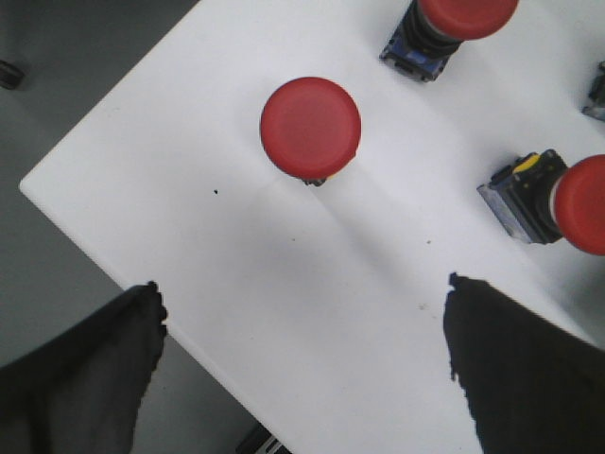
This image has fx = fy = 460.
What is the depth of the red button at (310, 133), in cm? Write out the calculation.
Actual size: about 3.7 cm
Opposite edges: (310, 78), (310, 179)
Apparent size = 179 - 78 = 101 px
Depth = focal length * actual size / apparent size = 460 * 3.7 / 101 = 16.9 cm
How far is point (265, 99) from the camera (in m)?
0.24
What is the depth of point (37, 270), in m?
0.96
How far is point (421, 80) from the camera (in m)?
0.24
